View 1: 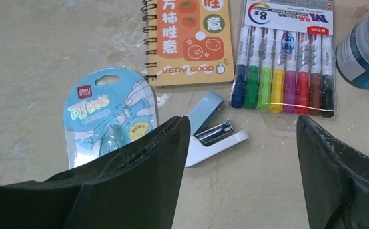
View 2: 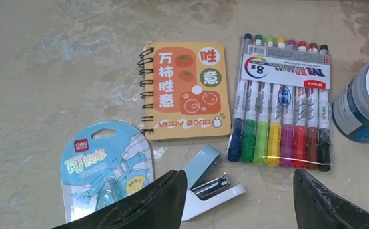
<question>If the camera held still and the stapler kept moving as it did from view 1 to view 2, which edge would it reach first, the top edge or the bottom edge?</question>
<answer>the bottom edge</answer>
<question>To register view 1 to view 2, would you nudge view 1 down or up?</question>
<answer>down</answer>
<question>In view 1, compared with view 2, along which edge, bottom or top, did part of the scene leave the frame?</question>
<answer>top</answer>
